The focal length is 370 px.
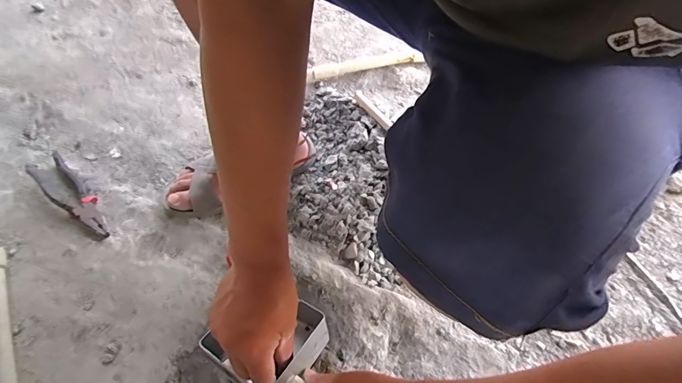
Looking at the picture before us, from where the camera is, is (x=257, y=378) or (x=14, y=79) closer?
(x=257, y=378)

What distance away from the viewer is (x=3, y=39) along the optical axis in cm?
85.9

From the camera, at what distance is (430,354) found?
49.2cm

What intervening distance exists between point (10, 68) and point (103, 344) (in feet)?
2.232

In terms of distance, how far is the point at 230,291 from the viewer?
1.156 feet

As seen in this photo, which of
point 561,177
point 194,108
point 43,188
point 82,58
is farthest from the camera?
point 82,58

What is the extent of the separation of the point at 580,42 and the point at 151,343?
0.569 metres

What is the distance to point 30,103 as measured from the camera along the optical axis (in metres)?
0.751

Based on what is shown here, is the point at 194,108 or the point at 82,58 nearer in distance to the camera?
the point at 194,108

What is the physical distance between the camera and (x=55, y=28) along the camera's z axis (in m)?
0.863

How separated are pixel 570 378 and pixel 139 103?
0.810 m

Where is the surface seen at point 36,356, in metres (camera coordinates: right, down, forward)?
(-0.402, 0.219, 0.493)

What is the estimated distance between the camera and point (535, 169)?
0.183 m

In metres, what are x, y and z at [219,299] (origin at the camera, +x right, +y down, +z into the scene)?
(-0.116, 0.103, 0.357)

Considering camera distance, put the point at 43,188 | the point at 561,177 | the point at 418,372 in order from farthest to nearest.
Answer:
the point at 43,188 → the point at 418,372 → the point at 561,177

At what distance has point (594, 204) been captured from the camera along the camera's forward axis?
0.183m

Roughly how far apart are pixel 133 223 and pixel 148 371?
0.230 meters

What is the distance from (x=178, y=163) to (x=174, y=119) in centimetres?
10.6

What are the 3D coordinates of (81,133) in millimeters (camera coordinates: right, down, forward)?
(-494, -110, 710)

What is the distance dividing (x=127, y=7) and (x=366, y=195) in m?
0.764

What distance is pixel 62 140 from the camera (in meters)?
0.700

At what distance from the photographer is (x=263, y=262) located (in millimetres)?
334

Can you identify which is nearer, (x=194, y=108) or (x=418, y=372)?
(x=418, y=372)
